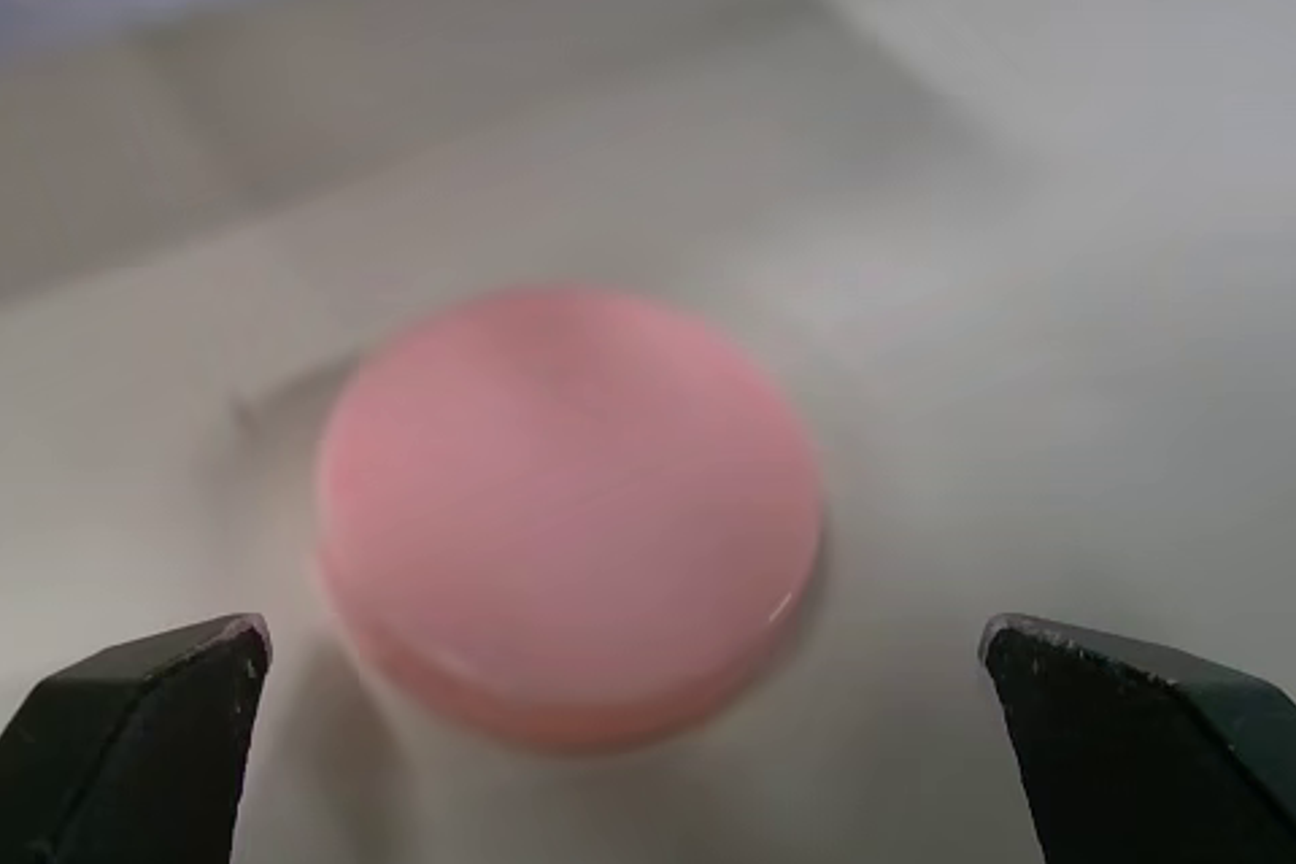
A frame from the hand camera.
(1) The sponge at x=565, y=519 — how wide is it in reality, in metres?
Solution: It's about 0.053 m across.
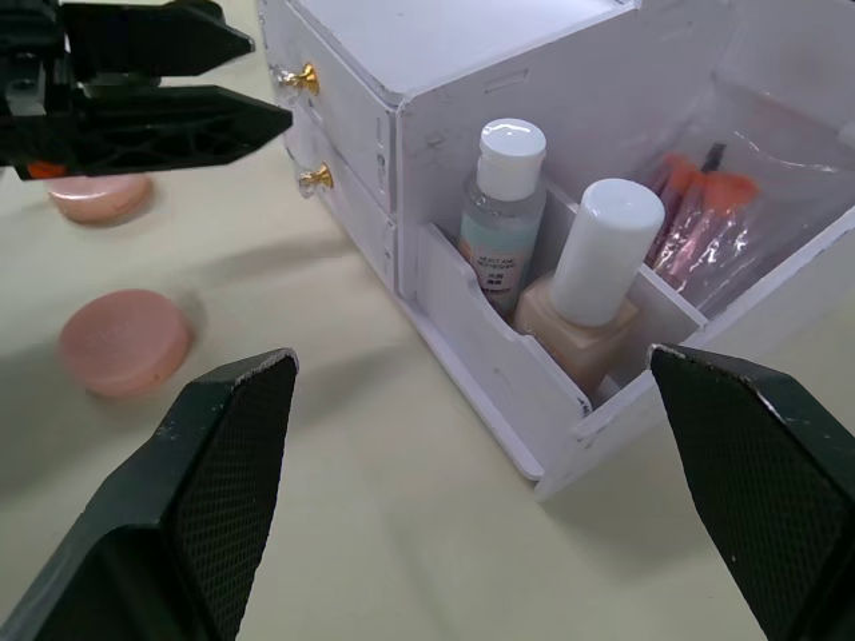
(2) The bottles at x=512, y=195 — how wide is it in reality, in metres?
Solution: It's about 0.028 m across.
